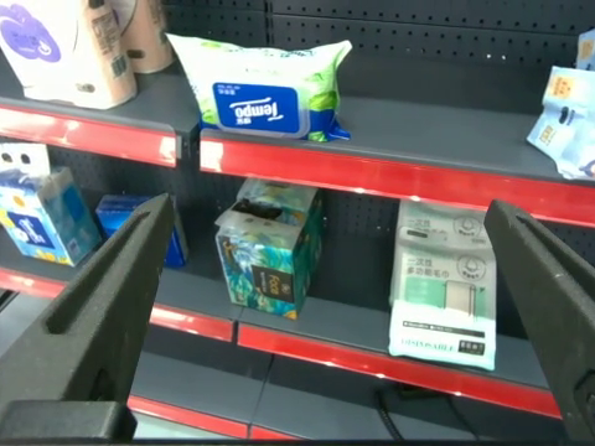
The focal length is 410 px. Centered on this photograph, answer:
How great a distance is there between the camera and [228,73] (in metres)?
0.426

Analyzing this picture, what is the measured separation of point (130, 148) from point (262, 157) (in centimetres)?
17.1

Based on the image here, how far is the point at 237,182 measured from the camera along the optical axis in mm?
864

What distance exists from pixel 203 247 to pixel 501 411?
789 mm

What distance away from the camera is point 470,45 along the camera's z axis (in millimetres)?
604

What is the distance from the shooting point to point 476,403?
952 millimetres

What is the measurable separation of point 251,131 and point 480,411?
2.857 ft

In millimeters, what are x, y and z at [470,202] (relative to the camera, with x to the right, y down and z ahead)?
(186, -22, 430)

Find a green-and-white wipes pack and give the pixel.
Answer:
(265, 87)

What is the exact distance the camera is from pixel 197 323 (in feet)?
2.480

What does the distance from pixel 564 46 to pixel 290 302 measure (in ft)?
1.869

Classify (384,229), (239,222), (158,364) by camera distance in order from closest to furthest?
(239,222) < (384,229) < (158,364)

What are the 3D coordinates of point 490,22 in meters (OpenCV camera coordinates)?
(0.279, -0.289, 0.581)

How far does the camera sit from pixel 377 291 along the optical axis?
0.778 metres

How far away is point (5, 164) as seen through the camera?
791 millimetres

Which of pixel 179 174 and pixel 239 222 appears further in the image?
pixel 179 174

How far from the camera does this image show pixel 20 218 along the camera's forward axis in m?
0.795

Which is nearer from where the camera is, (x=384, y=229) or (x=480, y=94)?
(x=480, y=94)
